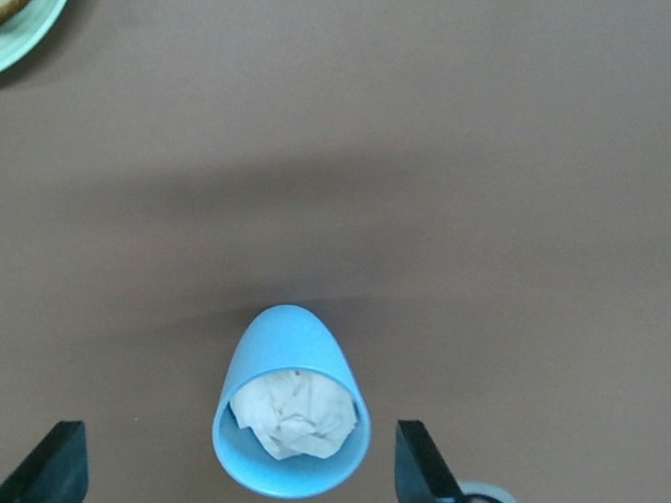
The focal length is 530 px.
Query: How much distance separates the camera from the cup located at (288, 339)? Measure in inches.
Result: 11.3in
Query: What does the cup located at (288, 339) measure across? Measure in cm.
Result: 7.6cm
